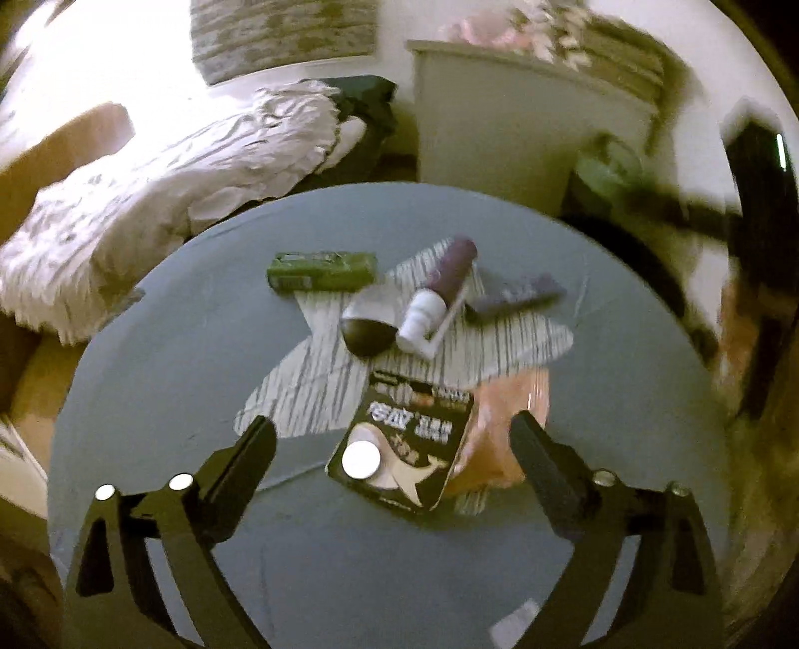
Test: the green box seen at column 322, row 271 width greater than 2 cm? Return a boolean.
true
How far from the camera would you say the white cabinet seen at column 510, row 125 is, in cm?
51.3 cm
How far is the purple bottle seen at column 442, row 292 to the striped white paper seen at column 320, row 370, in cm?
9.2 cm
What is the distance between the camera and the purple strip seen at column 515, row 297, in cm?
21.4 cm
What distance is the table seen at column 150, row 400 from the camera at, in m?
0.158 m
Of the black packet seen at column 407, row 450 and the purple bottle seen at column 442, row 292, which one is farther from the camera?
the purple bottle
